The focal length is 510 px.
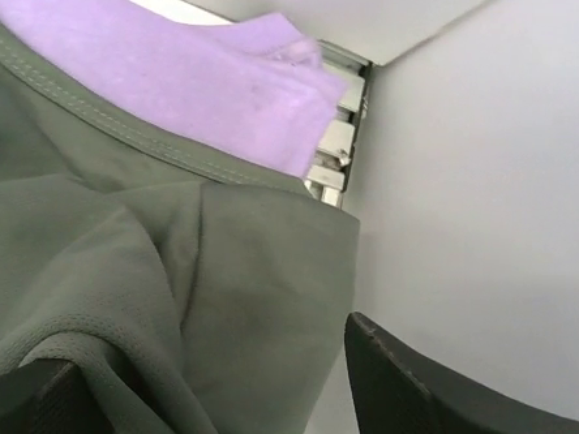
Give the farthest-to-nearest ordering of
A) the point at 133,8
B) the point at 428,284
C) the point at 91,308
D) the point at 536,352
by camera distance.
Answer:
1. the point at 428,284
2. the point at 133,8
3. the point at 536,352
4. the point at 91,308

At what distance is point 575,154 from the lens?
0.612 feet

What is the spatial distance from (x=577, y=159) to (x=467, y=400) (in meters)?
0.131

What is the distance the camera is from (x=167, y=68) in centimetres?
21.6

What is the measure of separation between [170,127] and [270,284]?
7.8cm

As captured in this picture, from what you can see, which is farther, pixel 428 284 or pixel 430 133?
pixel 430 133

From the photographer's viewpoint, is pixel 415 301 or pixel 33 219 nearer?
pixel 33 219

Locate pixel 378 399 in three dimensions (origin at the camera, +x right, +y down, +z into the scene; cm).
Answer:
(2.0, 4.1, 11.4)

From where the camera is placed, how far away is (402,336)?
23.9 centimetres

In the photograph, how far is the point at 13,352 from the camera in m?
0.105

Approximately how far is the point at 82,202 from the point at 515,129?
0.546ft

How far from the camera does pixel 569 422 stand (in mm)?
76

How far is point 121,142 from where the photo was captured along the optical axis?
0.203 metres

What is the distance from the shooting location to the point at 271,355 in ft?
0.667

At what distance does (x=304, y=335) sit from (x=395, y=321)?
0.178ft

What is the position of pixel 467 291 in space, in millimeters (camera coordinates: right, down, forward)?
(71, 30, 212)

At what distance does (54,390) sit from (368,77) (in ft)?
0.889

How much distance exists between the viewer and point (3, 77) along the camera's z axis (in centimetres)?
18.4

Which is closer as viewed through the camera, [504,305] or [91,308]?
[91,308]

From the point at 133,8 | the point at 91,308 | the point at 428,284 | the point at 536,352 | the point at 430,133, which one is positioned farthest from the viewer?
the point at 430,133

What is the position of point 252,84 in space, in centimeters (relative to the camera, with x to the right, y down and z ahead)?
(-1.7, -5.9, 23.5)

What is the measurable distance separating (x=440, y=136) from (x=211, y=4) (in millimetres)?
132

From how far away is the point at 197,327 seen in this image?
0.192m
